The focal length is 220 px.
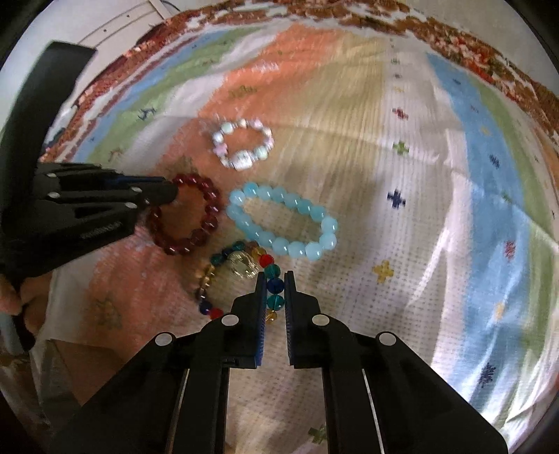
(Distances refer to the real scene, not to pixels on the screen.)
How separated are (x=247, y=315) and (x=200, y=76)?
1.178 feet

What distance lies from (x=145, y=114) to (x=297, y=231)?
0.289 meters

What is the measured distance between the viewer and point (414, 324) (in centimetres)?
11.1

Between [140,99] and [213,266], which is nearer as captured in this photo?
[213,266]

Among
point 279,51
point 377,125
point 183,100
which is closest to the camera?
point 377,125

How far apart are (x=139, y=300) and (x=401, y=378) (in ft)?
0.582

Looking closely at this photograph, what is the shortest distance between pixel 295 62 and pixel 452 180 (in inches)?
10.43

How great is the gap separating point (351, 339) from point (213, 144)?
200 mm

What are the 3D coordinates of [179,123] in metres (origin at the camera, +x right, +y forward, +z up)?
(-0.121, 0.219, 0.128)

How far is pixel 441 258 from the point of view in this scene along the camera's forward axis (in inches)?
4.91

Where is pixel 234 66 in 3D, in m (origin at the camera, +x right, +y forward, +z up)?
(-0.071, 0.265, 0.258)

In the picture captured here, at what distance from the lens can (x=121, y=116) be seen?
0.858 ft

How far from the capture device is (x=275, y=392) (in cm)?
10.6

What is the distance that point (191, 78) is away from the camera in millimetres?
270

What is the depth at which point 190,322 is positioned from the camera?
0.131 meters

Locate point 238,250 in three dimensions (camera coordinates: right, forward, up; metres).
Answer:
(-0.028, 0.147, -0.015)

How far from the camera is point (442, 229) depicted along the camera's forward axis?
0.132 meters

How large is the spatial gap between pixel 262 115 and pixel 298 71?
0.375ft

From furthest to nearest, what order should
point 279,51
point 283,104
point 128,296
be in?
point 279,51
point 283,104
point 128,296

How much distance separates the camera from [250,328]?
0.238ft

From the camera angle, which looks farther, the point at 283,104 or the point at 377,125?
the point at 283,104

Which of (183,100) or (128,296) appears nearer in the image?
(128,296)

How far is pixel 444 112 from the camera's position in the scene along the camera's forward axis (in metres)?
0.178
